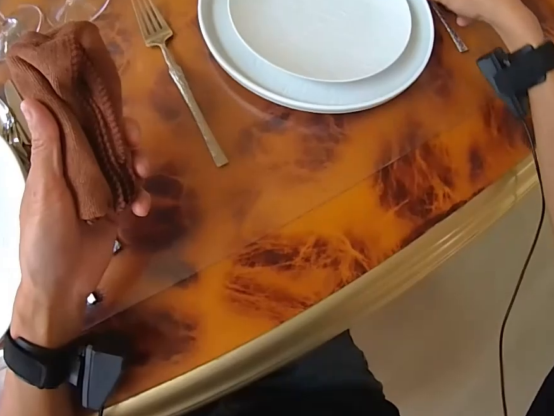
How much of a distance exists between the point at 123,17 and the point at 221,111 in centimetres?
15.8

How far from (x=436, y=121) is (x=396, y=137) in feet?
0.16

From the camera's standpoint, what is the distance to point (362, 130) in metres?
0.34

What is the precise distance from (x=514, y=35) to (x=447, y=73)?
98 mm

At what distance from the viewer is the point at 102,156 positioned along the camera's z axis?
21.9 cm

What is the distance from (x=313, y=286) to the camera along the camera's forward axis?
1.017ft

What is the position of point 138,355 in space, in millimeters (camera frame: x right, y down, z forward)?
(-111, 122, 286)

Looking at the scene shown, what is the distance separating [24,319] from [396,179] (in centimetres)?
31.3

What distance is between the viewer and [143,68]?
0.34m

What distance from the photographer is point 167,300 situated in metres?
0.30

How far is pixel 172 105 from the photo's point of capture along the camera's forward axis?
328 millimetres

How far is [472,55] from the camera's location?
0.36m

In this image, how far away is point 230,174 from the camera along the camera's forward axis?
32.2 cm

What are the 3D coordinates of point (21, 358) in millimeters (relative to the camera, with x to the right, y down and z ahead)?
(-171, 106, 207)

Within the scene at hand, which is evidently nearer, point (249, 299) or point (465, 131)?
point (249, 299)

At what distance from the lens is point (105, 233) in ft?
0.83

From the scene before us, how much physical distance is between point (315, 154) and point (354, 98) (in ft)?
0.20

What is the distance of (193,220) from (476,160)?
0.883 feet

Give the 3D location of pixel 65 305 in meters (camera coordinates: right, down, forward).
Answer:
(-0.138, 0.067, 0.223)
